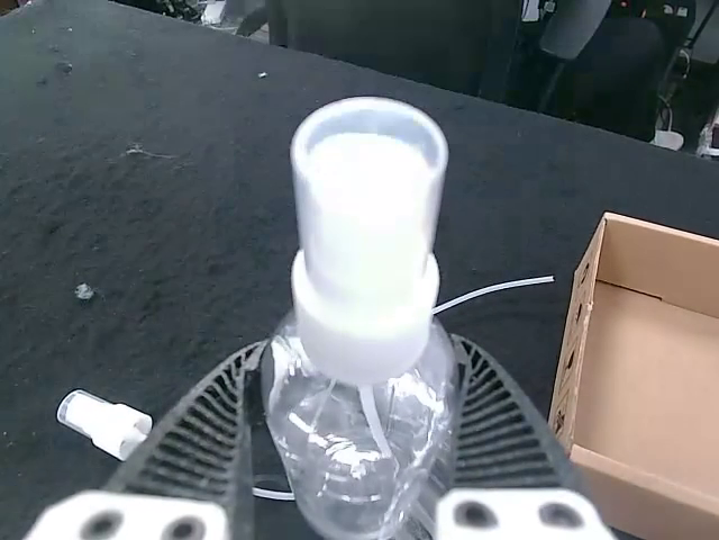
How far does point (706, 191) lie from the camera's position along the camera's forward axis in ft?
1.19

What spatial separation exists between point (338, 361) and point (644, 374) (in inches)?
10.10

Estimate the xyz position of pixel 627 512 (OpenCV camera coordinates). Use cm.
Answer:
(12.6, 11.3, 23.4)

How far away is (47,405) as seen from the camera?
0.28 meters

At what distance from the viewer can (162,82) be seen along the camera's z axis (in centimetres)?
46.9

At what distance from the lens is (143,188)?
38.6cm

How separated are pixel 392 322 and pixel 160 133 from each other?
388 millimetres

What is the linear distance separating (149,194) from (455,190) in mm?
226

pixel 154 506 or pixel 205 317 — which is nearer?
pixel 154 506

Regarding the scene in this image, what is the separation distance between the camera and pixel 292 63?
483 millimetres

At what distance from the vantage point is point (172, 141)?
417mm

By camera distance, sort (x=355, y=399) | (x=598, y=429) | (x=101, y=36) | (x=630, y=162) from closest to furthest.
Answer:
(x=355, y=399), (x=598, y=429), (x=630, y=162), (x=101, y=36)

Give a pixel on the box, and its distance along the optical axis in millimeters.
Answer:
[652,359], 297 millimeters

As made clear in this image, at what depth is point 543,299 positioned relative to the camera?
1.027 ft

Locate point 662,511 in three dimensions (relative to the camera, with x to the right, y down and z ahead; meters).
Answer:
(0.136, 0.108, 0.224)

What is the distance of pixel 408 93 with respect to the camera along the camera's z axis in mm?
449

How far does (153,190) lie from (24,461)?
198 millimetres

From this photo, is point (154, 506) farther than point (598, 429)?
No

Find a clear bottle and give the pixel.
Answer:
(362,439)
